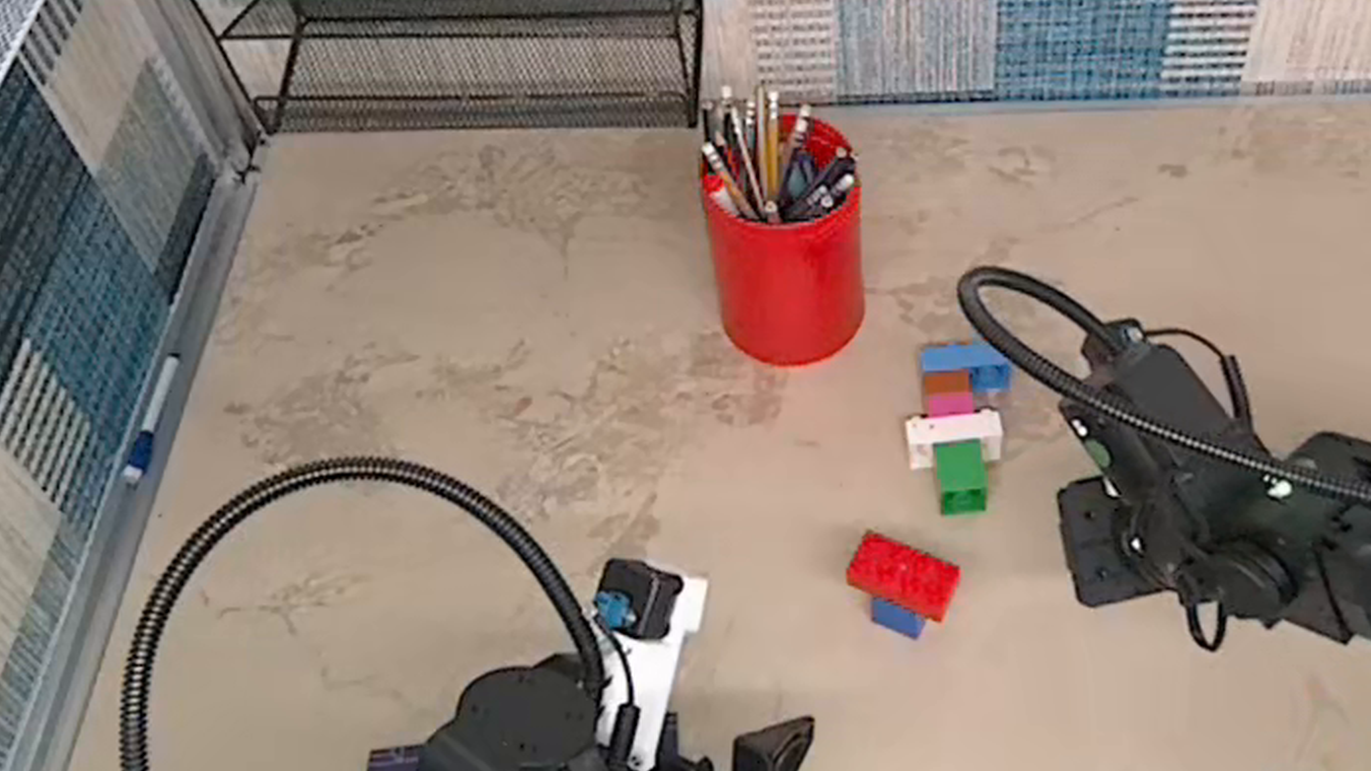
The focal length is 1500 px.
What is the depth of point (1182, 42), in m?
1.239
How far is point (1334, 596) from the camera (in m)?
0.621
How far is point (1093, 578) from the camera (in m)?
0.805
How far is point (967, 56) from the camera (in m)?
1.240
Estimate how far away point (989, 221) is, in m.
1.165
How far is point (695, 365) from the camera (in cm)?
107.8
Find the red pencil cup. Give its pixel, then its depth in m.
(792, 294), 1.031 m
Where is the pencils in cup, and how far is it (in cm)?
(764, 160), 102.5 cm
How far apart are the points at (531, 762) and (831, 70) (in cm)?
74.5
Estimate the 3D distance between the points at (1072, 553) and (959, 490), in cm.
19.6
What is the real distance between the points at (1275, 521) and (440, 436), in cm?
63.7
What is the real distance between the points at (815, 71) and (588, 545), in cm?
44.9
